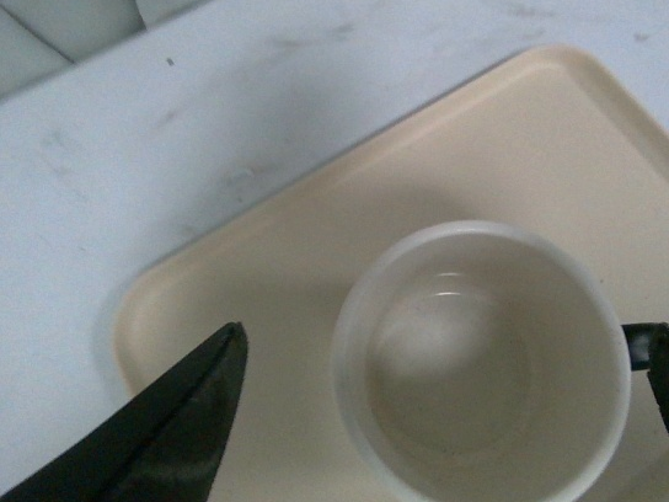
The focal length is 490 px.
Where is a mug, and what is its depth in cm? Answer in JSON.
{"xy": [480, 364], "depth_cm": 23.6}
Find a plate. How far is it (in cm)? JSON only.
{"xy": [541, 155], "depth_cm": 27.6}
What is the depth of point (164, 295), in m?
0.248
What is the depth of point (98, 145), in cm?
28.1
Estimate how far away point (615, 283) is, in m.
0.250
